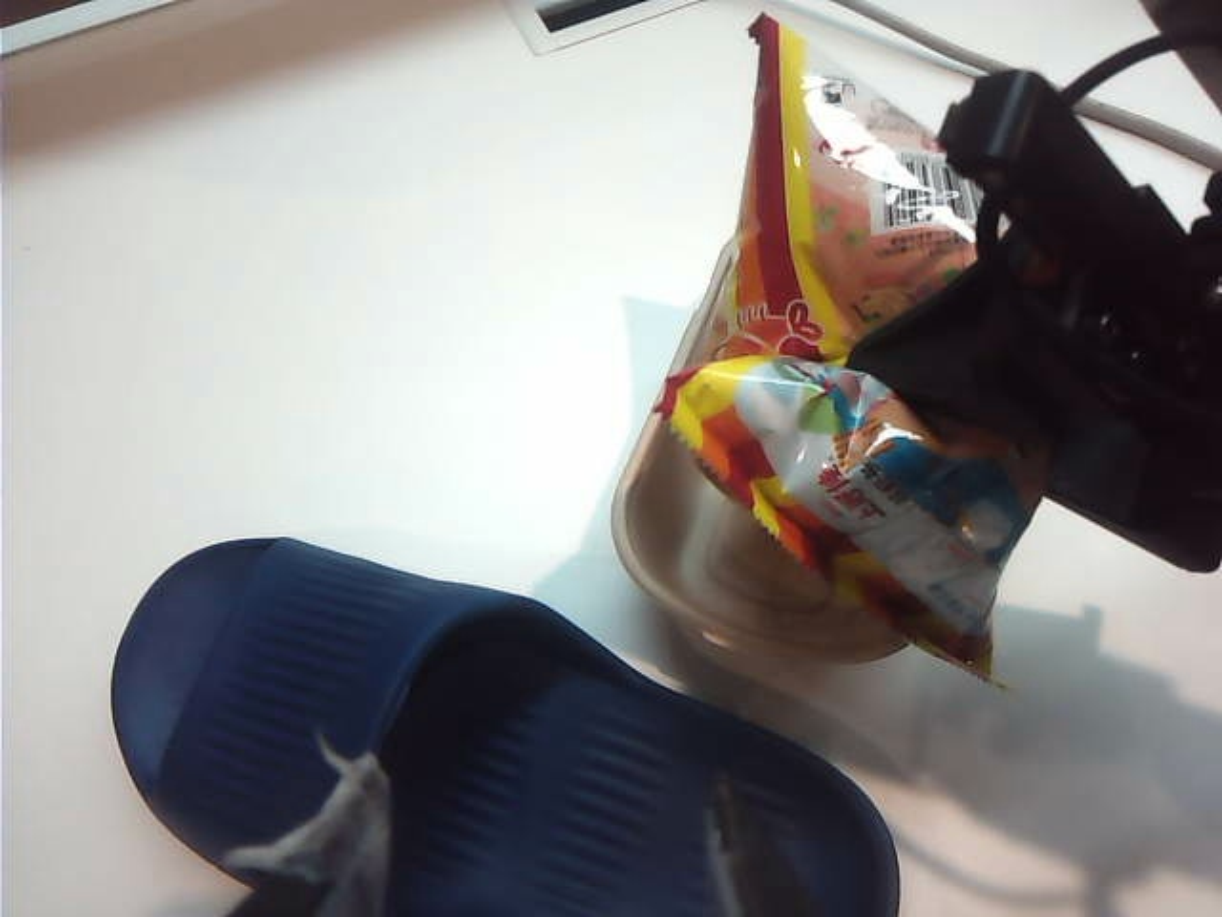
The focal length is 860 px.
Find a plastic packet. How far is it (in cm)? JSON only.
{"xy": [905, 511], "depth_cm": 20.1}
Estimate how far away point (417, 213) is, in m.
0.445
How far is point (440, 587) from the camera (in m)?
0.279
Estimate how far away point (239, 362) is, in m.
0.408
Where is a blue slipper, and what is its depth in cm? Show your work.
Location: (554, 774)
Endpoints: (115, 671), (897, 867)
Size in pixels = √((897 − 115)² + (867 − 671)²) = 806 px
Actual size ≈ 27.3 cm
Depth = focal length × actual size / size in pixels = 860 × 27.3 / 806 = 29.1 cm
